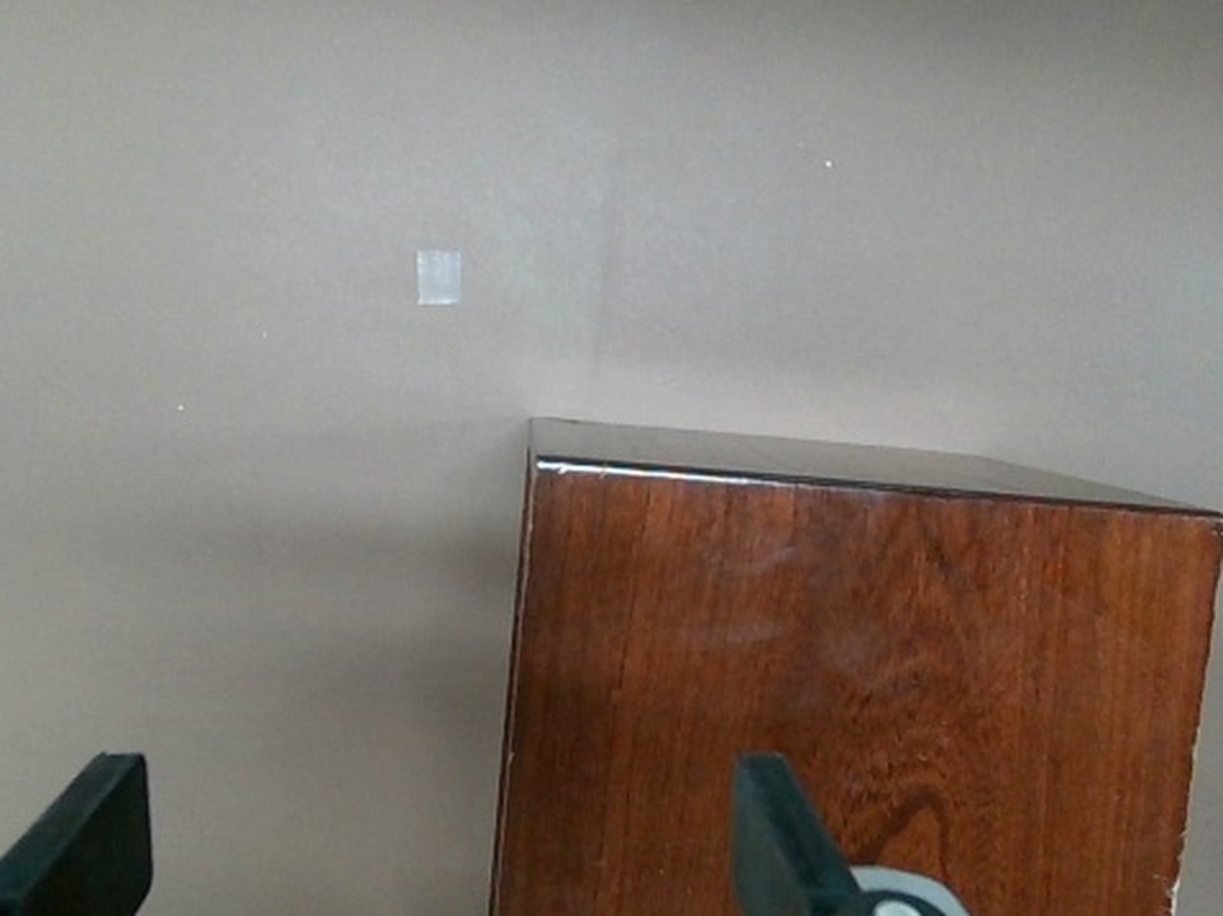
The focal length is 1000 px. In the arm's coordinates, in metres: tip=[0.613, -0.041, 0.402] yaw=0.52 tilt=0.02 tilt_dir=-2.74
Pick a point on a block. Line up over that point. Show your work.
Block: at (963, 635)
Where the gripper would land: (501, 462)
Offset right in the picture ≈ 0.176 m
Offset up in the picture ≈ -0.039 m
Picture right, in the arm's axes = (cos(yaw), sin(yaw)) = (cos(0.52), sin(0.52)) = (0.868, 0.497)
Picture up, in the arm's axes = (-sin(yaw), cos(yaw)) = (-0.497, 0.868)
Move = offset right * picture right + offset up * picture up = 0.176 * (0.868, 0.497) + (-0.039) * (-0.497, 0.868) = (0.172, 0.054) m
Target = tip + move = (0.613, -0.041) + (0.172, 0.054) = (0.785, 0.013) m
Distance to move = sqrt(0.172^2 + 0.054^2) = 0.180 m
Already lined up (within 0.02 m)? 0.180 >= 0.02, so no
